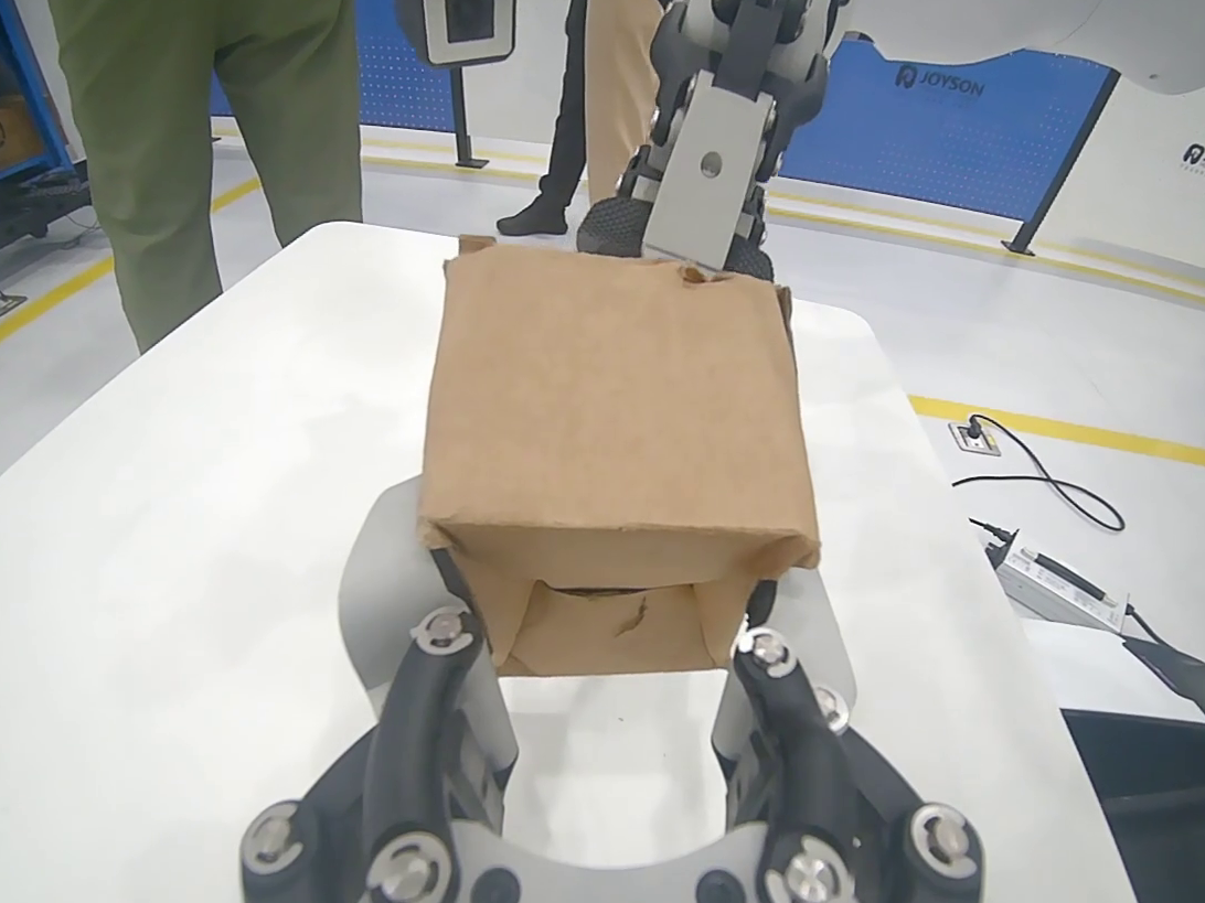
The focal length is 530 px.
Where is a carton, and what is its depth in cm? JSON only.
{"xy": [615, 395], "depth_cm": 10.1}
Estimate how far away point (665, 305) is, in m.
0.109
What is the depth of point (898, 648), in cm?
28.0
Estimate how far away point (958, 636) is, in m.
0.292
